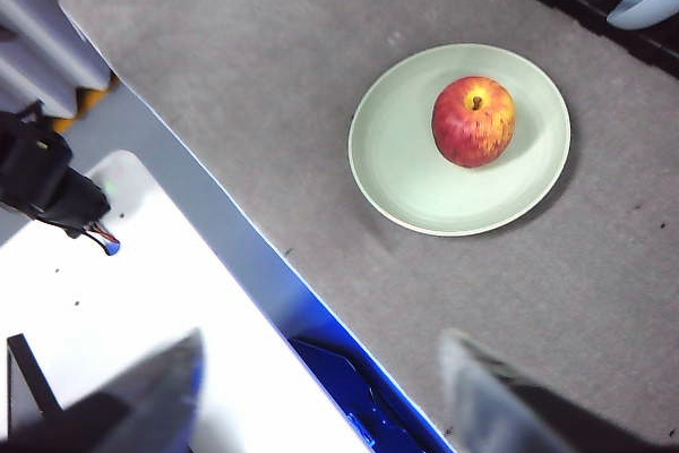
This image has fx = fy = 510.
Which way should the apple slide to get closer to the centre of the photo, left or right?
Answer: left
If the gripper sweeps from the far right of the camera view to the far left, does it pass the apple after or before passing its current position?
Answer: before
